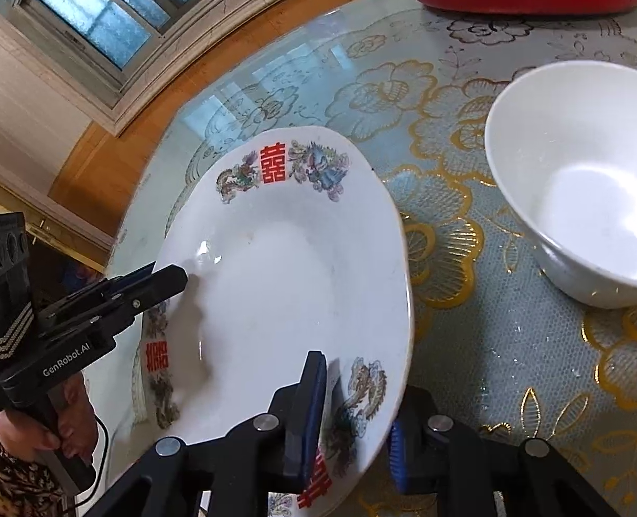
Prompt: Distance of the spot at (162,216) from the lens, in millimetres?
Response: 406 mm.

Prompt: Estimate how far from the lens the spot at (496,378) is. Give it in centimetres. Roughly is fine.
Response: 12 cm.

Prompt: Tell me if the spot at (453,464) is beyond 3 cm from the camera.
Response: Yes.

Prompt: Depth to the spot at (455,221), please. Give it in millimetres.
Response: 169 mm.

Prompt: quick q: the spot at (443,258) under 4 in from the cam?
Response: No.

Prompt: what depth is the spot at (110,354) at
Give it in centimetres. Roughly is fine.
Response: 35 cm.

